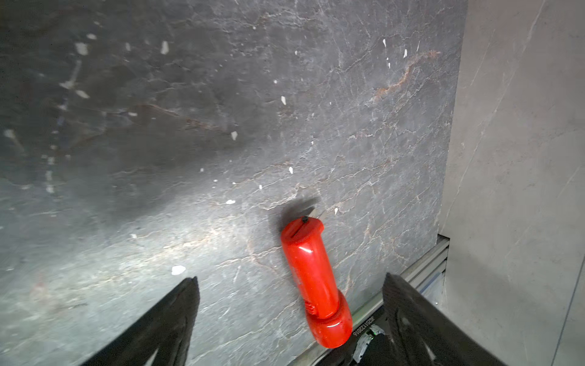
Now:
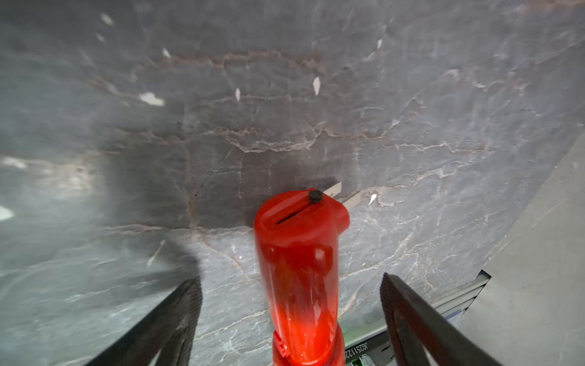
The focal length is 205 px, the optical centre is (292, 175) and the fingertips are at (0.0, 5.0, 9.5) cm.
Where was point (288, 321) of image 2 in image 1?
[312, 295]
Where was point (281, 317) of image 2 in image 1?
[308, 293]
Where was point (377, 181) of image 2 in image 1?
[334, 200]
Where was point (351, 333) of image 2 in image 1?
[358, 310]
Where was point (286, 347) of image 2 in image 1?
[314, 307]
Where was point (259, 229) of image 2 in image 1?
[284, 243]
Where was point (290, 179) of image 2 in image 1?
[290, 215]
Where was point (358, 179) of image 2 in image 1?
[324, 203]
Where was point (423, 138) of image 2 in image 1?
[350, 170]
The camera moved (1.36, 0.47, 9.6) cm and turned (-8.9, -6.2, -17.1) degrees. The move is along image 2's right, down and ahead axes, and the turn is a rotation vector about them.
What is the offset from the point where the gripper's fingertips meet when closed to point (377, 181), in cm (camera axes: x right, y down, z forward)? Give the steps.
Match in image 1: (334, 200)
Lens distortion: small
With the camera's turn undone = (334, 200) rotated by (8.9, 6.2, 17.1) degrees = (352, 183)
Disparity in x = 352 - 377 = -25 px
Pixels from centre = 352 - 292 = 60 px
Depth = (focal length * move right - pixels from centre * move ahead) / disparity = (205 * 1.36 - 60 * 9.6) / (-25) = (278.8 - 576) / (-25) = -297.2 / (-25) = 11.9 cm
Right of the camera = (x - centre x) * depth / focal length = (377 - 292) * 11.9 / 205 = 4.9 cm
Down from the camera = (y - centre y) * depth / focal length = (181 - 175) * 11.9 / 205 = 0.3 cm
From the fingertips = (right, down, depth) - fingertips = (4.9, 0.3, 11.9) - (0.0, 5.0, 9.5) = (4.9, -4.7, 2.4) cm
Between the fingers? no
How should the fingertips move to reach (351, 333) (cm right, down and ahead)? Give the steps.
Match in image 1: (358, 310)
Lens distortion: small
With the camera's turn undone = (358, 310) rotated by (8.9, 6.2, 17.1) degrees = (340, 287)
Disparity in y = 287 - 333 = -46 px
Pixels from centre = 287 - 175 = 112 px
Depth = (focal length * move down - pixels from centre * move ahead) / disparity = (205 * 0.47 - 112 * 9.6) / (-46) = (96.35 - 1075.2) / (-46) = -978.85 / (-46) = 21.3 cm
Right of the camera ≈ 6.2 cm
Down from the camera ≈ 15.4 cm
From the fingertips = (right, down, depth) - fingertips = (6.2, 15.4, 21.3) - (0.0, 5.0, 9.5) = (6.2, 10.4, 11.8) cm
Between the fingers? no
